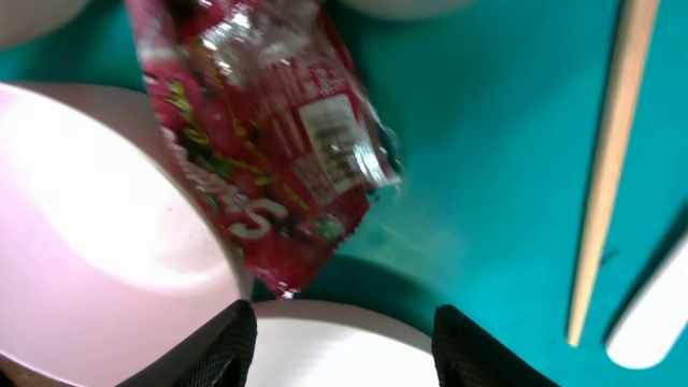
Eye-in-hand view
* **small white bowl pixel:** (x=87, y=216)
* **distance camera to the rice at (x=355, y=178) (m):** not in view
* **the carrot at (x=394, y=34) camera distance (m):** not visible
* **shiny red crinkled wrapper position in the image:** (x=270, y=141)
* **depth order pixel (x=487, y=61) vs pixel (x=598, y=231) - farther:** pixel (x=598, y=231)
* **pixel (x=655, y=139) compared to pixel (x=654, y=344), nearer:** pixel (x=655, y=139)
